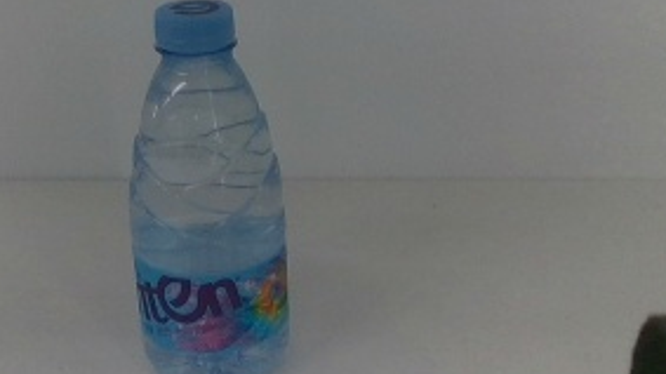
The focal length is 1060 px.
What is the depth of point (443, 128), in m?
0.633
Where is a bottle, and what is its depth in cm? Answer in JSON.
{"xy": [205, 179], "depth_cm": 42.3}
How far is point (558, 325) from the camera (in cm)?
49.5
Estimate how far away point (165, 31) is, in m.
0.415
